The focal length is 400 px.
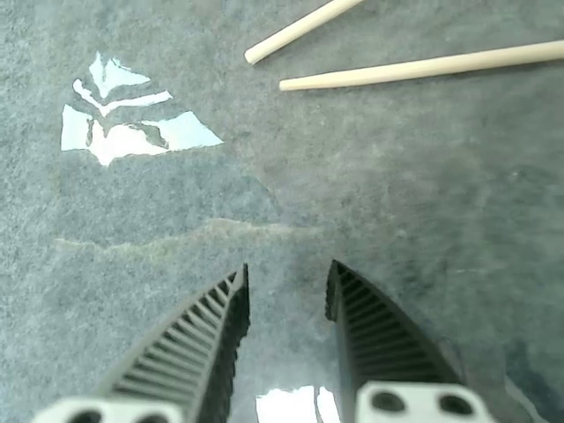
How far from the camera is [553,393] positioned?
117 millimetres

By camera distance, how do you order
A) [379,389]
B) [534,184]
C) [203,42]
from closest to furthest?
[379,389] → [534,184] → [203,42]

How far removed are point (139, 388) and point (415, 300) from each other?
0.299ft

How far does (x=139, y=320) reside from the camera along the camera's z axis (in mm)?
165

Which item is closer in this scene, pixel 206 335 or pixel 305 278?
pixel 206 335

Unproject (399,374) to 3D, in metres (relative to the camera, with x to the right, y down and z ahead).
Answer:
(0.025, 0.033, 0.083)

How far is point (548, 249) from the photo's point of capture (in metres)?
0.125

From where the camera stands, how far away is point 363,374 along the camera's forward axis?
83 mm

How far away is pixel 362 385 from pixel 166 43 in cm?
17.1

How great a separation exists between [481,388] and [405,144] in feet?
0.273

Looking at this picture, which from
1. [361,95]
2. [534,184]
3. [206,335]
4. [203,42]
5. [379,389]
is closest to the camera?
[379,389]

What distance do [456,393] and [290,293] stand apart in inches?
3.13

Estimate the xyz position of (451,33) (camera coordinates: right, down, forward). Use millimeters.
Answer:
(63, -66, 147)

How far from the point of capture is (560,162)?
0.421 ft

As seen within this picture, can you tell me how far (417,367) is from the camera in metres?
0.084

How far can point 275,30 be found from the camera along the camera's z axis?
0.170 meters

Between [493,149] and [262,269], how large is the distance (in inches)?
3.61

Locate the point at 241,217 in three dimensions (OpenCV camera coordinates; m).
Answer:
(-0.015, 0.002, 0.159)

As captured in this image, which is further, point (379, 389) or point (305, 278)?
point (305, 278)

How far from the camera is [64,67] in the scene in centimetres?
20.4

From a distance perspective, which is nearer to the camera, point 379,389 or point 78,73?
point 379,389

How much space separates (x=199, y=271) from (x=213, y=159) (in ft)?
0.155

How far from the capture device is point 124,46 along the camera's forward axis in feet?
0.638
